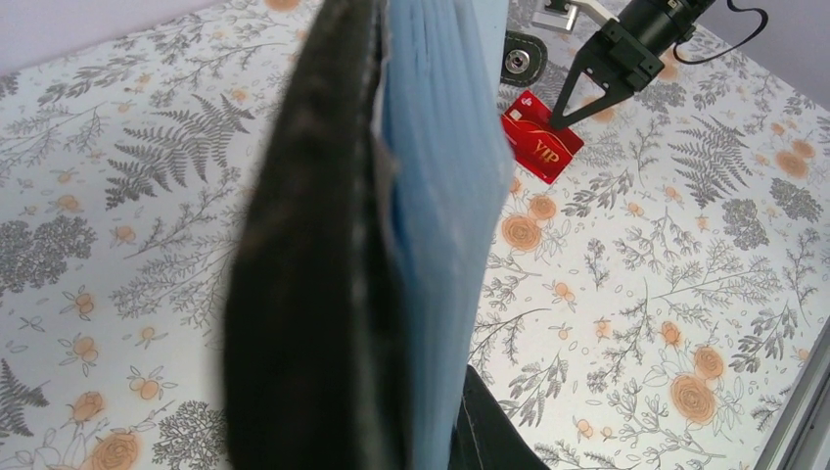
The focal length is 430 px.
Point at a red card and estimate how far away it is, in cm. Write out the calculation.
Pixel: (545, 147)
Edge pixels: (507, 110), (566, 165)
Size in pixels = sqrt((566 - 507)^2 + (165 - 110)^2) = 81 px
Actual size: about 8.6 cm
Depth = focal length * actual size / size in pixels = 430 * 8.6 / 81 = 45.7 cm
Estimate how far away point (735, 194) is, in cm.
48.0
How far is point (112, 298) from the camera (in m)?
0.327
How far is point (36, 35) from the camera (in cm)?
40.7
